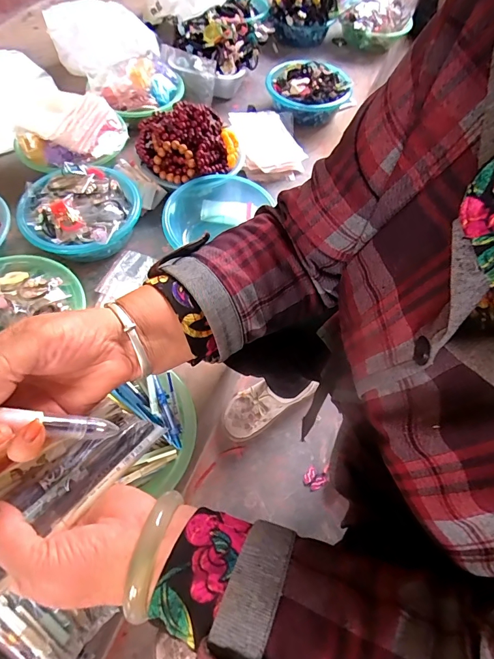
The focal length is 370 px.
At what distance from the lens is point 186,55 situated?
0.992 metres

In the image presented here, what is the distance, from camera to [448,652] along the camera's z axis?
7.74 inches

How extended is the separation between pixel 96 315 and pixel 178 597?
0.600 feet

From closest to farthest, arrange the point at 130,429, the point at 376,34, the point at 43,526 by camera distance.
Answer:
the point at 43,526 → the point at 130,429 → the point at 376,34

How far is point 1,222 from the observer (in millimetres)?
725

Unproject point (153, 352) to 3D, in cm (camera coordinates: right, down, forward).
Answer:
(-7.3, 1.8, 28.8)

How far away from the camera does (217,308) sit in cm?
30.5

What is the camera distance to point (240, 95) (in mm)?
1063

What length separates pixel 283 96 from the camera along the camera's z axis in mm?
976

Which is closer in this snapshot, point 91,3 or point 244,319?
point 244,319

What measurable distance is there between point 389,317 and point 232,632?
0.697 ft

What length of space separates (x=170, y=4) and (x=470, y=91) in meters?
1.408

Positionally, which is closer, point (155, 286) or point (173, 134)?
point (155, 286)

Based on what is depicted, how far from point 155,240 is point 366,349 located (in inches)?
24.25

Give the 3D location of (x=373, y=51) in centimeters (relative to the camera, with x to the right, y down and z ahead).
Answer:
(42.8, -94.4, 125.8)

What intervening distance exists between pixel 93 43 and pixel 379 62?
875mm

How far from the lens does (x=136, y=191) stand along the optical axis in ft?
2.512

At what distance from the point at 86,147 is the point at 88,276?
279 mm

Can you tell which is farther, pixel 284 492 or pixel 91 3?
pixel 91 3

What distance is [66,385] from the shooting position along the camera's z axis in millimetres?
254

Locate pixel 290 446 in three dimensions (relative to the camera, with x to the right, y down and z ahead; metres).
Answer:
(0.092, 0.244, 0.772)

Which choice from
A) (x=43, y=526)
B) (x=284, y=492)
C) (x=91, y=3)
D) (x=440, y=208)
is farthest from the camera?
(x=91, y=3)

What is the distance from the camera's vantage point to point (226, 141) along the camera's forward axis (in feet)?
2.673
